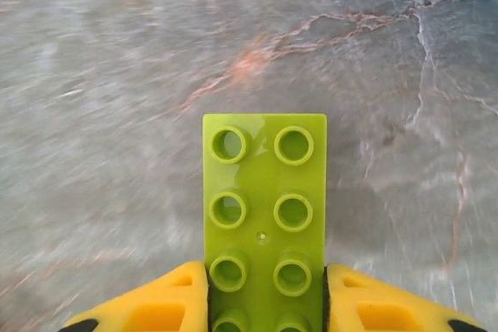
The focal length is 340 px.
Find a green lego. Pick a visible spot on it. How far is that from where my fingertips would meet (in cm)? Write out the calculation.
Where the fingertips would meet: pixel (272, 282), depth ≈ 9.3 cm
Green lego: pixel (264, 159), depth ≈ 8.4 cm
Ahead = object depth - fingertip depth = 8.4 - 9.3 = -0.9 cm
Right of the fingertips ≈ -0.2 cm
Down from the fingertips ≈ -3.4 cm
Total distance = sqrt(ahead^2 + right^2 + down^2) = sqrt((-0.9)^2 + (-0.2)^2 + (-3.4)^2) = 3.5 cm
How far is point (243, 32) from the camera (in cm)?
12.5
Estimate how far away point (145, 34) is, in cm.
12.9
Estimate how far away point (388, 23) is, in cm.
11.8
